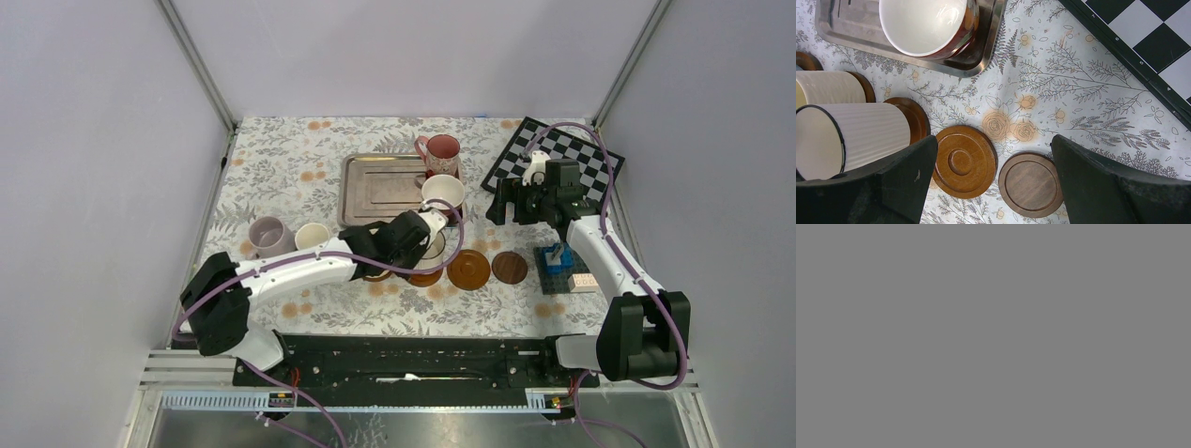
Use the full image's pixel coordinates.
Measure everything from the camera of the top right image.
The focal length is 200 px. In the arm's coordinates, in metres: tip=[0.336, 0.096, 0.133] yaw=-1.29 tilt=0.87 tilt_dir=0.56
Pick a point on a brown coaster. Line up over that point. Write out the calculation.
Brown coaster: at (914, 117)
Spot straight below the gripper: (1025, 123)
Gap right in the picture ≈ -0.168 m
Gap up in the picture ≈ 0.006 m
Picture right, in the arm's axes = (cos(yaw), sin(yaw)) = (cos(-1.29), sin(-1.29)) = (0.277, -0.961)
Picture up, in the arm's axes = (-sin(yaw), cos(yaw)) = (0.961, 0.277)
Move = gap right × picture right + gap up × picture up = -0.168 × (0.277, -0.961) + 0.006 × (0.961, 0.277) = (-0.041, 0.163) m
Target = tip + move = (0.336, 0.096) + (-0.041, 0.163) = (0.295, 0.259) m
Distance to move = √((-0.041)² + 0.163²) = 0.168 m
Lined up already (within 0.02 m)? 0.168 ≥ 0.02, so no
